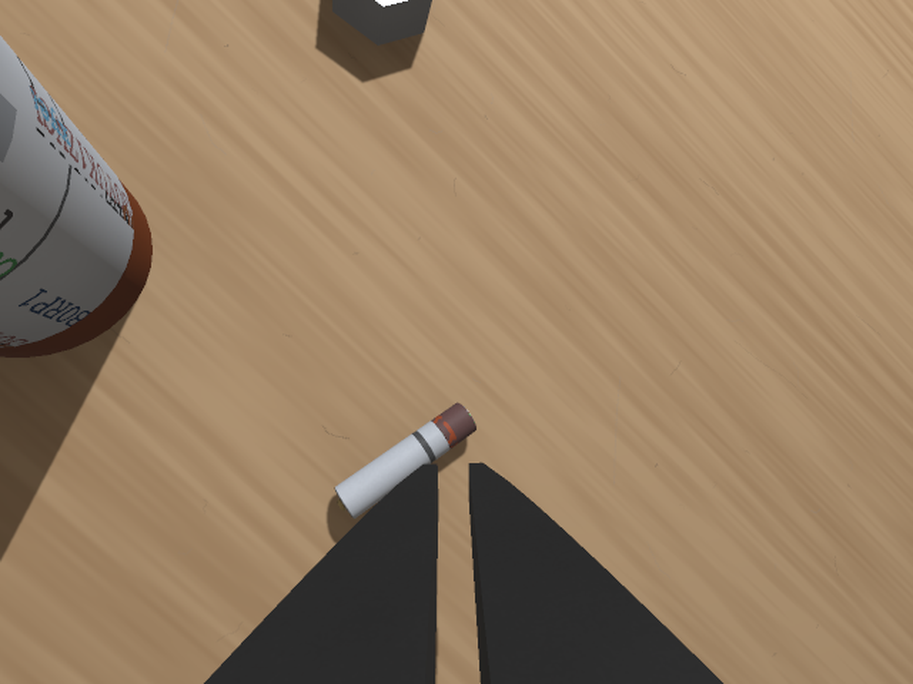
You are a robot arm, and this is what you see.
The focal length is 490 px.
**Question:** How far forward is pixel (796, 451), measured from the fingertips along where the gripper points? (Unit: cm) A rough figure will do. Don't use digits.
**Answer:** Six centimetres

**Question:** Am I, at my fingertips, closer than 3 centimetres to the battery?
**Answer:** Yes

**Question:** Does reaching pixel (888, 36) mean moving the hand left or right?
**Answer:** Right

